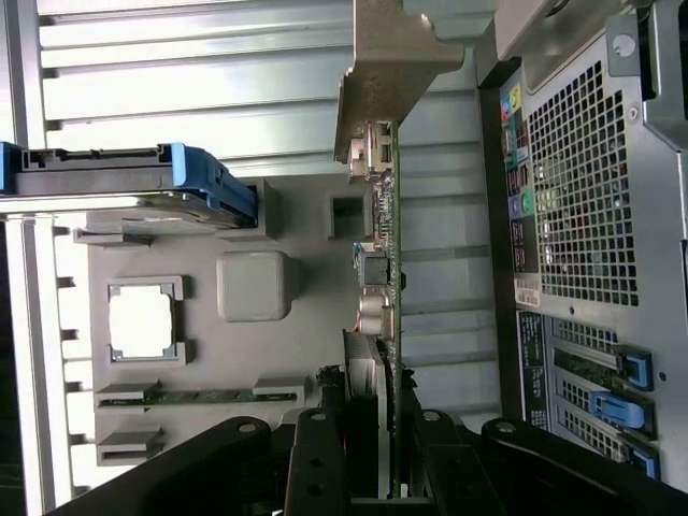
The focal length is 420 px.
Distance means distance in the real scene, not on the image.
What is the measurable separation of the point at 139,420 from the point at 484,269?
0.918ft

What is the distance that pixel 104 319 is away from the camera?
12.15 inches

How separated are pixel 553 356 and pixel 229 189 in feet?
0.793

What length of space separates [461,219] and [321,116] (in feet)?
0.428

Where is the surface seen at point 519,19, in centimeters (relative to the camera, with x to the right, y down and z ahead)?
(9.9, -13.6, 23.4)

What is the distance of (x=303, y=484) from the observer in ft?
0.256

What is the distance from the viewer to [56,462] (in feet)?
1.049

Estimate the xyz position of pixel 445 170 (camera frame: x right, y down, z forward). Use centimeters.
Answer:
(7.7, -7.0, 31.7)

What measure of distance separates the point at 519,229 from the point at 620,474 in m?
0.224

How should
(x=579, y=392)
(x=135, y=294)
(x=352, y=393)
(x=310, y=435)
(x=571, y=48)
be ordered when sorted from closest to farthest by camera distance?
1. (x=310, y=435)
2. (x=352, y=393)
3. (x=571, y=48)
4. (x=579, y=392)
5. (x=135, y=294)

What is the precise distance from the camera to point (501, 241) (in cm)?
30.1

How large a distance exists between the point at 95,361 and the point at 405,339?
231mm

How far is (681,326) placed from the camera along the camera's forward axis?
155 millimetres

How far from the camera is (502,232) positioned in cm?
30.1

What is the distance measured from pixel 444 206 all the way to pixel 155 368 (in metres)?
0.245

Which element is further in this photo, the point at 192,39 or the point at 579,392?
the point at 192,39

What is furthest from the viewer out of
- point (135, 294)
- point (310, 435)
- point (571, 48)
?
point (135, 294)

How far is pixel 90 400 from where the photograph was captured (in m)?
0.320

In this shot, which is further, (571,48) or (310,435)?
(571,48)

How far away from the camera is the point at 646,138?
163mm

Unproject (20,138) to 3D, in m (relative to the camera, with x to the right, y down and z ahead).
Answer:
(-0.246, -0.096, 0.320)

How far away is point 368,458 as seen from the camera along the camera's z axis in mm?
120
